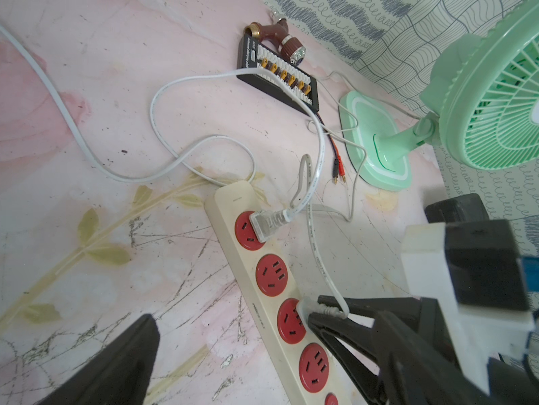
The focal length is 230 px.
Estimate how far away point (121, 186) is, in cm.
20.1
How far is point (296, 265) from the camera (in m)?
0.279
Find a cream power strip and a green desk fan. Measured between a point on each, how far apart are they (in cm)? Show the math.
Cream power strip: at (300, 357), depth ≈ 21.2 cm
Green desk fan: at (507, 95), depth ≈ 25.9 cm
Gap across the image ≈ 34.9 cm
Depth gap = 25.9 - 21.2 = 4.7 cm
Straight-line distance = sqrt(gap across the image^2 + depth gap^2) = sqrt(34.9^2 + 4.7^2) = 35.2 cm
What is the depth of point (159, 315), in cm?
18.7
